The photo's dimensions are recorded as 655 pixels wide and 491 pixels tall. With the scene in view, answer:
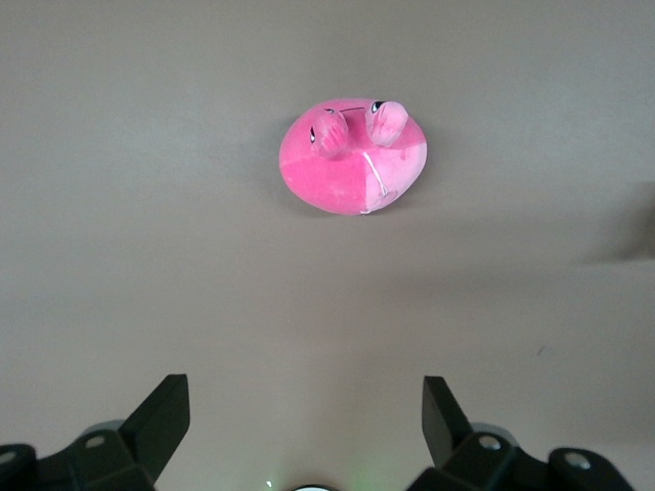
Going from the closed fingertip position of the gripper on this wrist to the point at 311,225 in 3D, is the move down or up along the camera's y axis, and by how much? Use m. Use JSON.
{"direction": "up", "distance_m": 0.100}

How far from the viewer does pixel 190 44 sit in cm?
56.8

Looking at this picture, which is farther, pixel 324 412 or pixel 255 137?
pixel 324 412

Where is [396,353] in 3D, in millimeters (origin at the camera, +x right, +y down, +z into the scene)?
(108, 170, 650)

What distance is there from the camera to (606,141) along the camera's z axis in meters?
0.584

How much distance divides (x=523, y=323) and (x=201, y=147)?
0.577 metres

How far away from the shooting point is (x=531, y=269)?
62.1 cm

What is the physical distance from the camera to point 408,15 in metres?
0.557

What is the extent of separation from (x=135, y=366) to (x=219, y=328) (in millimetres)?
161

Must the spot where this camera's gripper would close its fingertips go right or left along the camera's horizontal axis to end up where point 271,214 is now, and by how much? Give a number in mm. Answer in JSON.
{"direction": "left", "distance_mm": 81}

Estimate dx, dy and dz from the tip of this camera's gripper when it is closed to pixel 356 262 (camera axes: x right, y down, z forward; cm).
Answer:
(5.1, -4.3, 46.0)

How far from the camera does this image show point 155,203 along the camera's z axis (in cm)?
61.1

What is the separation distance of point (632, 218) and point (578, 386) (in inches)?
11.22

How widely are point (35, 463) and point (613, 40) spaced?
0.750 metres

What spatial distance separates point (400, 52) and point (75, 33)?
47.0 centimetres

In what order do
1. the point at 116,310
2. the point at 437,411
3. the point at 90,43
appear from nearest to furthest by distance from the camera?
1. the point at 437,411
2. the point at 90,43
3. the point at 116,310

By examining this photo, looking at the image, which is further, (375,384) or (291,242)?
(375,384)

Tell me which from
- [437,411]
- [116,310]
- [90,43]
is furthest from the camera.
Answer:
[116,310]

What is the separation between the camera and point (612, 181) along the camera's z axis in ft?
1.950

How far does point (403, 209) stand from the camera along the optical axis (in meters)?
0.607

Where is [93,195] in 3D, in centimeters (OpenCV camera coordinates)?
(-36.8, -8.4, 61.1)

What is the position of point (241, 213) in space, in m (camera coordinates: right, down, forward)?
(-0.138, -0.057, 0.613)

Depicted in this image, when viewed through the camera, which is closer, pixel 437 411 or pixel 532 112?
pixel 437 411

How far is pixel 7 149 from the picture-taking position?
1.967ft

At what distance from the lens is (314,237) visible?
61.8 centimetres

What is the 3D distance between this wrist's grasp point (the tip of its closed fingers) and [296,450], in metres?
0.598

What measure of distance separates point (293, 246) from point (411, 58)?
326mm
